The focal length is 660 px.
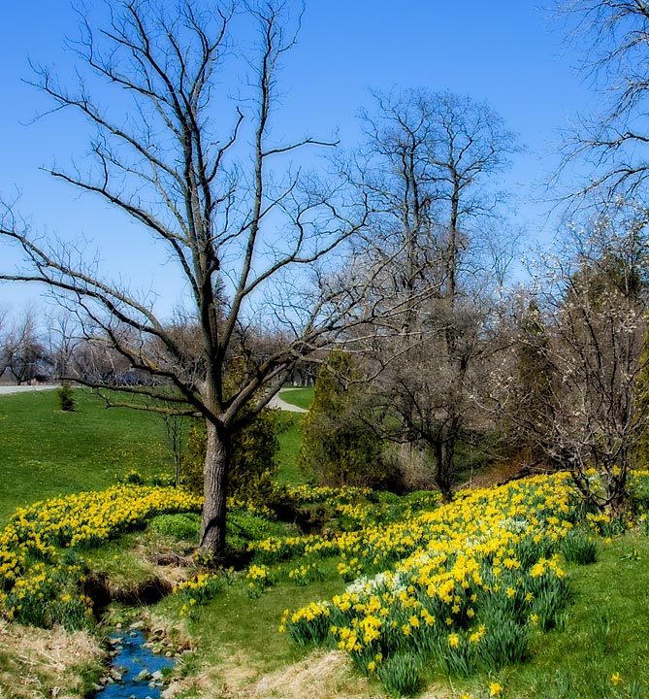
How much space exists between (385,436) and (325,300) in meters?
8.58

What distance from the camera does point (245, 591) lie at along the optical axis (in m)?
9.23

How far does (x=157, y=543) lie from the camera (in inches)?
445

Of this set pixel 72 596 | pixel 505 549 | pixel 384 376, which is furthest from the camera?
pixel 384 376

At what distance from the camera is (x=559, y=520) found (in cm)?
733

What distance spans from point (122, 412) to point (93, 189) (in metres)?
28.5

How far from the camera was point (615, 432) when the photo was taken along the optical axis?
7820mm

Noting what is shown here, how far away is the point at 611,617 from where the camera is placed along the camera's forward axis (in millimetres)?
4801

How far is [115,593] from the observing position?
9516 mm

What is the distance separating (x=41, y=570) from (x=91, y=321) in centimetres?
348

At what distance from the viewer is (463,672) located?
4551mm

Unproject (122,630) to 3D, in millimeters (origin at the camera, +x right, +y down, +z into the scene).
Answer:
(-2650, 3688, 8641)

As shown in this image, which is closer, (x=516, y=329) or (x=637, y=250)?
(x=637, y=250)

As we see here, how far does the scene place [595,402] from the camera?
8555 mm

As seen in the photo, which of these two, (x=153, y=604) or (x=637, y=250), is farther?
(x=637, y=250)

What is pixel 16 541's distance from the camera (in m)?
10.1

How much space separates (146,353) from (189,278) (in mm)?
1425

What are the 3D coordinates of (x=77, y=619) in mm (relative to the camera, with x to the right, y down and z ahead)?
(-2942, 3213, 7824)

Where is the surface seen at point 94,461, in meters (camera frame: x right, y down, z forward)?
(-7.74, 3.77, 22.14)

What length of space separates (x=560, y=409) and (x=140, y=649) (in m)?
6.37

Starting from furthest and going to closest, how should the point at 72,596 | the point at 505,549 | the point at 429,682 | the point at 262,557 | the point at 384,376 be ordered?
the point at 384,376
the point at 262,557
the point at 72,596
the point at 505,549
the point at 429,682

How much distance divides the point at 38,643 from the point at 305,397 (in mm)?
46370

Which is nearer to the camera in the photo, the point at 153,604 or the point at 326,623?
the point at 326,623
